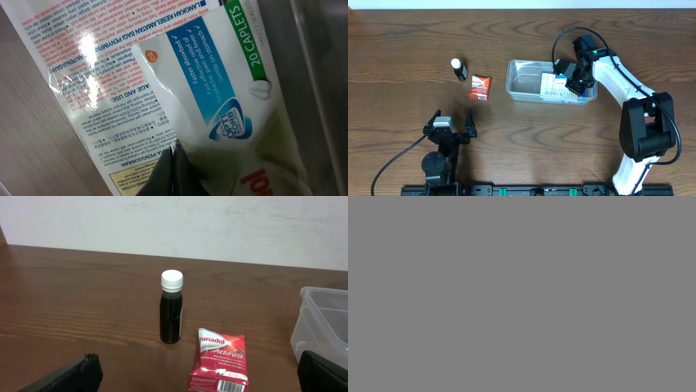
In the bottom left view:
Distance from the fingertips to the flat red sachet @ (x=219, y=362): 176 mm.
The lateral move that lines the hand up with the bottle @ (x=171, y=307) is 33 mm left.
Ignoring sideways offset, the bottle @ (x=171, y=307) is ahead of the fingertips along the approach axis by 180 mm.
